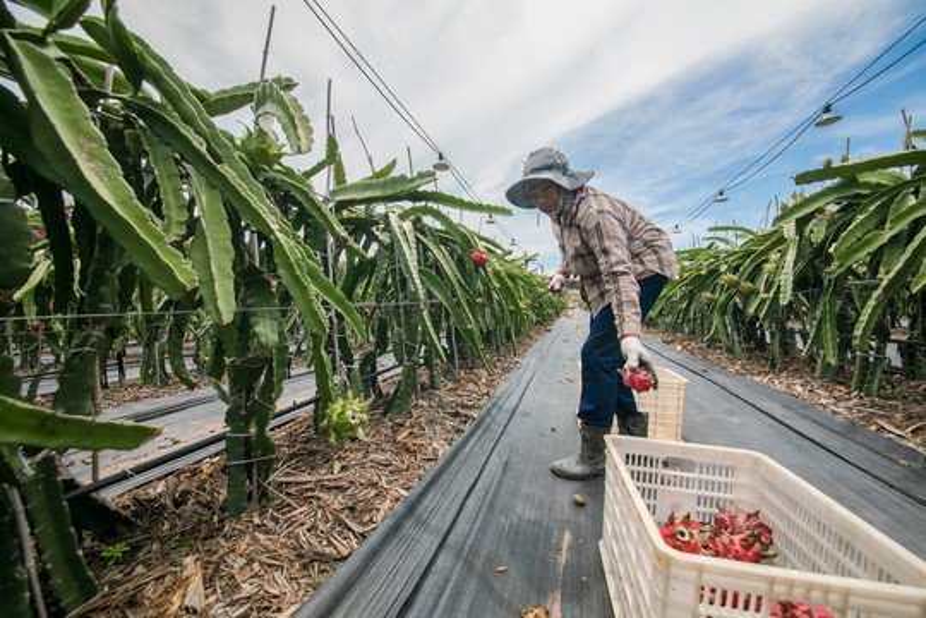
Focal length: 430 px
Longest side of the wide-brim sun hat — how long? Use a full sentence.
End to end, the wide-brim sun hat spans about 1ft.

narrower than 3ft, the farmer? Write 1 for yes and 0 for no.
1

